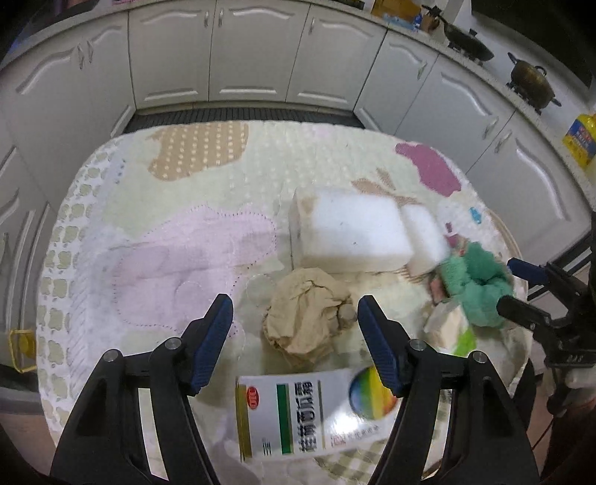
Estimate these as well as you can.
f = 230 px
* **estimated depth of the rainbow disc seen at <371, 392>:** 10.3 centimeters
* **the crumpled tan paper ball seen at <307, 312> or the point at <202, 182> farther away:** The point at <202, 182>
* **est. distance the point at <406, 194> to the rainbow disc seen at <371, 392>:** 21.6 centimeters
